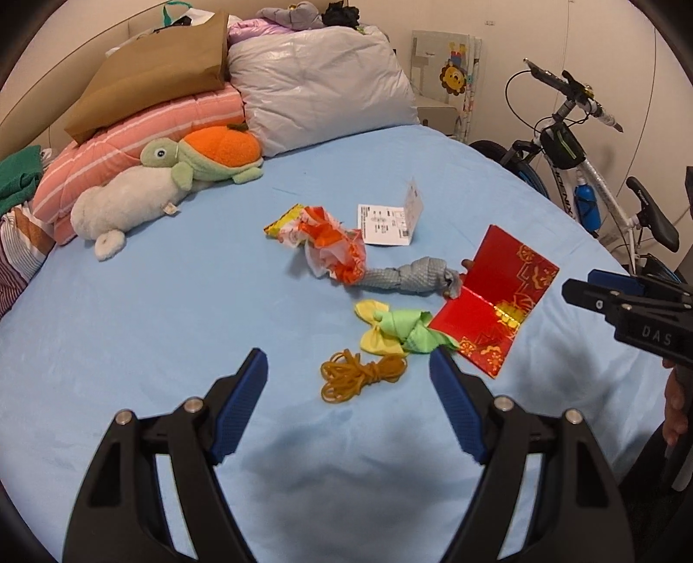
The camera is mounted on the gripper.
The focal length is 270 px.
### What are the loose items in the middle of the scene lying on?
They are lying on a bed covered with a light blue sheet.

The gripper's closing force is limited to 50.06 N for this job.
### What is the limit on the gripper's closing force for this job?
The closing force is limited to 50.06 N.

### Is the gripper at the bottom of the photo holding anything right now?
No, its jaws are open and nothing is held between them.

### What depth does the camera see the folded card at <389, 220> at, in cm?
37.1cm.

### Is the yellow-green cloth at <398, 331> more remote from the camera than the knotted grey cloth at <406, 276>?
No.

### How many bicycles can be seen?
One bicycle

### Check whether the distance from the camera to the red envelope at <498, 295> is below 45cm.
Yes.

